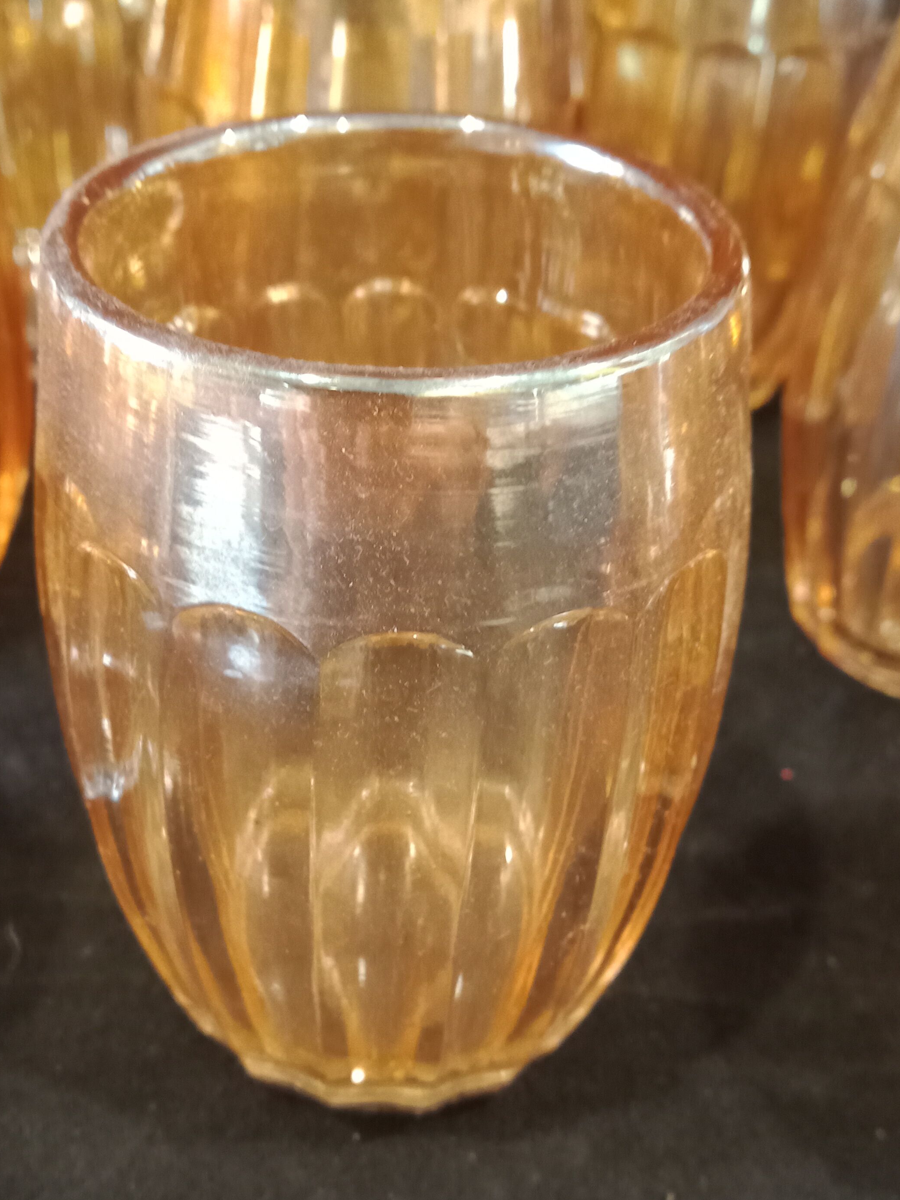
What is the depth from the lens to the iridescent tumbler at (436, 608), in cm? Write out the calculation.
Opposite edges: (405, 113), (405, 1108)
Real span across the view ≈ 11.5 cm
Span in pixels = 1108 - 113 = 995 px
Focal length ≈ 1410 px
Depth = focal length * real span / span in pixels = 1410 * 11.5 / 995 = 16.3 cm
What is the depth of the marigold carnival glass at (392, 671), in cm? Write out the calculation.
Opposite edges: (392, 113), (392, 1104)
Real span across the view ≈ 11.4 cm
Span in pixels = 1104 - 113 = 991 px
Depth = focal length * real span / span in pixels = 1410 * 11.4 / 991 = 16.2 cm
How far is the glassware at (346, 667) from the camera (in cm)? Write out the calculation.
Opposite edges: (388, 115), (388, 1105)
Real span across the view ≈ 11.4 cm
Span in pixels = 1105 - 115 = 990 px
Depth = focal length * real span / span in pixels = 1410 * 11.4 / 990 = 16.2 cm
